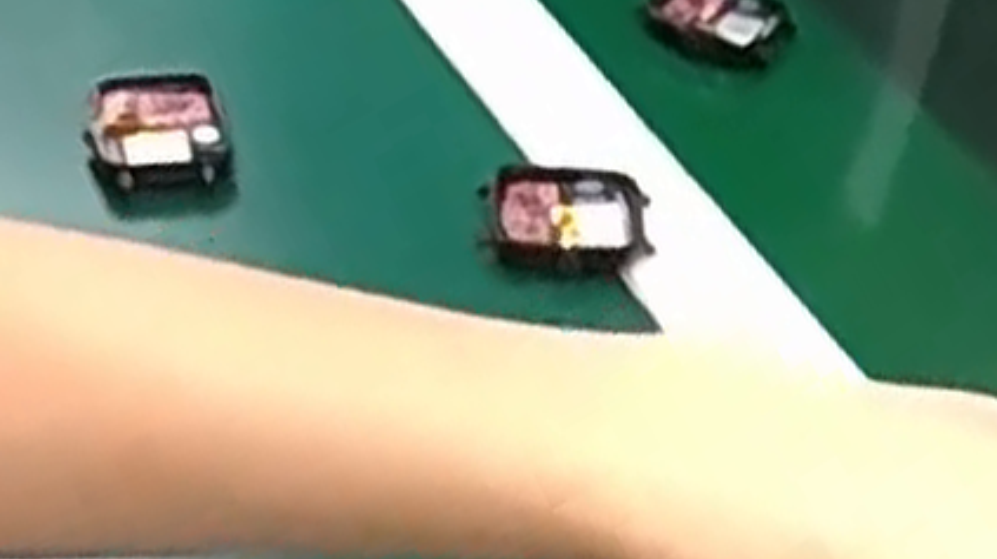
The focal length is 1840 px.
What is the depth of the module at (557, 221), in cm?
51.4
